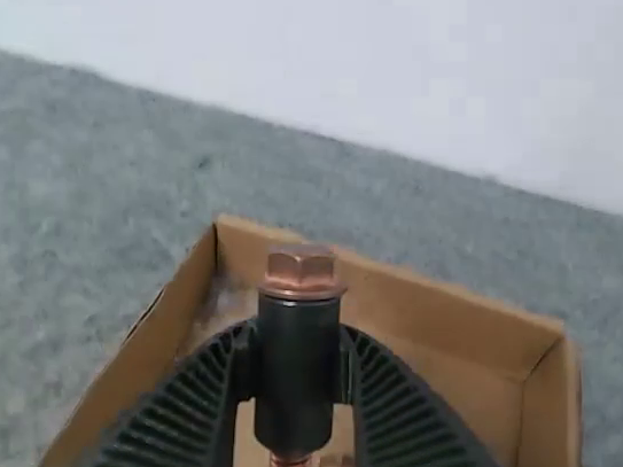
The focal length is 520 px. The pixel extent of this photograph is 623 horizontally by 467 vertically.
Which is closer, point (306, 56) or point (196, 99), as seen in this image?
point (306, 56)

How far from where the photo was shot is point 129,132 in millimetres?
343

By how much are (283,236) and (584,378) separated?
6.06 inches

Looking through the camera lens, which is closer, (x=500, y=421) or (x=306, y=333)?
(x=306, y=333)

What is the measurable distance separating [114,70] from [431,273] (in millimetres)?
271

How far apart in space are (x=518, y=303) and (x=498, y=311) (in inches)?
2.41

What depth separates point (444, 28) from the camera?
292 millimetres

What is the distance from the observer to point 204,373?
0.329ft

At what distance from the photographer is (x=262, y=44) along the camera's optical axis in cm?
33.3

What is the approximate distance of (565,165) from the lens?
0.326 meters

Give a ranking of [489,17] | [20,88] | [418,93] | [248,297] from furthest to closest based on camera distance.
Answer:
[20,88] > [418,93] > [489,17] > [248,297]

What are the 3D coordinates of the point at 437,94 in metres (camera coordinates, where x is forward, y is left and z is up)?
(0.320, -0.079, 0.087)

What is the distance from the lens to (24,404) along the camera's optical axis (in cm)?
21.4

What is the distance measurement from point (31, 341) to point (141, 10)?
222mm

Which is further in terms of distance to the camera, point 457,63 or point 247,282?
point 457,63

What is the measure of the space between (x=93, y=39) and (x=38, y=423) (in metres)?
0.268

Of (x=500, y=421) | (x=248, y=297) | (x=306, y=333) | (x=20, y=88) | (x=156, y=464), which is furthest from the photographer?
(x=20, y=88)

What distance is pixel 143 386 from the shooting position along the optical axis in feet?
0.678

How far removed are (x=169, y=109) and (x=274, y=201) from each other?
0.118 m

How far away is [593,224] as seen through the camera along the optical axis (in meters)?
0.310

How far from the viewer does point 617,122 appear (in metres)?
0.297

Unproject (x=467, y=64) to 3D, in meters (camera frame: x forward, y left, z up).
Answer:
(0.302, -0.092, 0.100)

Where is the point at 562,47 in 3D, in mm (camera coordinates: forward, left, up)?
(280, -138, 102)
